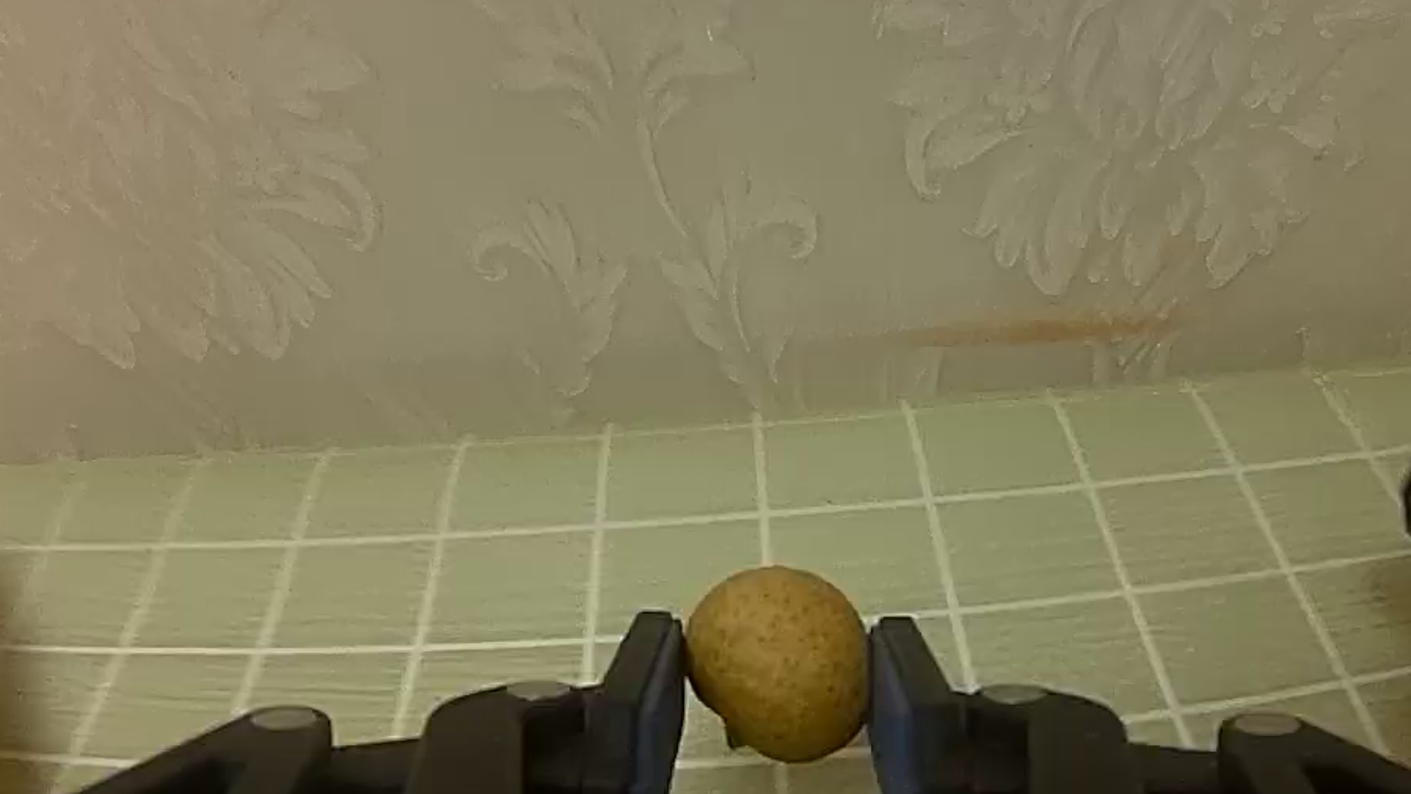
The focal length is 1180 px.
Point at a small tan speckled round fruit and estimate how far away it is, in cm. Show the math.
Position in the image: (777, 644)
Endpoints: (776, 567), (776, 758)
Apparent size = 758 - 567 = 191 px
True size: about 2.5 cm
Depth = focal length * true size / apparent size = 1180 * 2.5 / 191 = 15.4 cm
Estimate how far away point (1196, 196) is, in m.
0.305
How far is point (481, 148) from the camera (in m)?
0.287
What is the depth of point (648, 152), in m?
0.290
